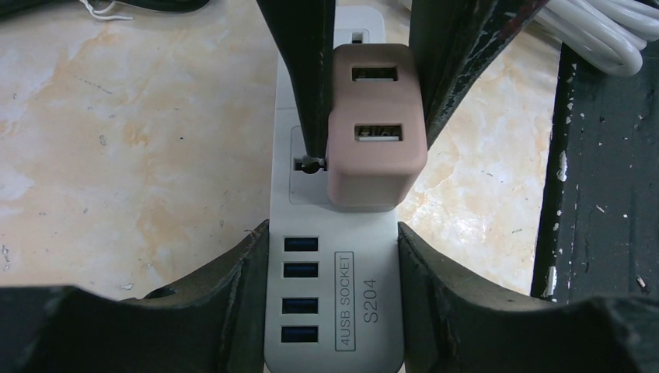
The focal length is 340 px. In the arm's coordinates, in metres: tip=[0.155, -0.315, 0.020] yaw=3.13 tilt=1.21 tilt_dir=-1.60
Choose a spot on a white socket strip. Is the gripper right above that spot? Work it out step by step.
White socket strip: pixel (346, 339)
Spot straight below the gripper: (334, 230)
Error right in the picture ≈ 0.003 m
Error up in the picture ≈ -0.043 m
Picture right, in the arm's axes = (cos(yaw), sin(yaw)) = (cos(3.13), sin(3.13)) = (-1.000, 0.012)
Picture up, in the arm's axes = (-sin(yaw), cos(yaw)) = (-0.012, -1.000)
Move = error right × picture right + error up × picture up = 0.003 × (-1.000, 0.012) + (-0.043) × (-0.012, -1.000) = (-0.002, 0.043) m
Target = tip + move = (0.155, -0.315) + (-0.002, 0.043) = (0.153, -0.272) m
Length of the move = √((-0.002)² + 0.043²) = 0.043 m
Lined up (within 0.02 m)? 0.043 ≥ 0.02, so no
